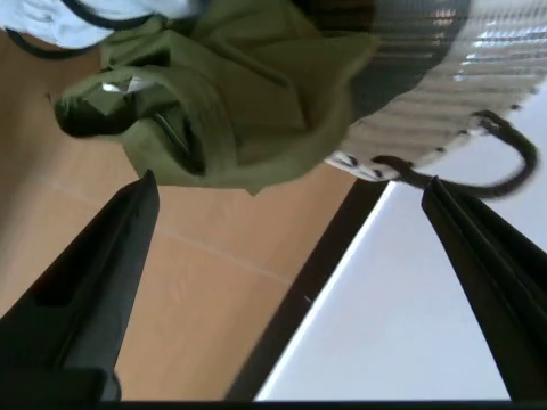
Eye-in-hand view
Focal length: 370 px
**Looking at this photo, what's the depth of the point at (33, 137)?
Options: 0.522m | 0.877m**
0.522m

**From where the camera sits, does the point at (328, 361) lie nearer than the point at (532, 204)?
Options: Yes | No**
No

**Which is closer to the camera if you compare the point at (319, 333) and the point at (78, 222)?
Options: the point at (78, 222) | the point at (319, 333)**
the point at (78, 222)

**farther from camera: the point at (87, 170) or the point at (229, 330)?
Options: the point at (229, 330) | the point at (87, 170)**
the point at (229, 330)

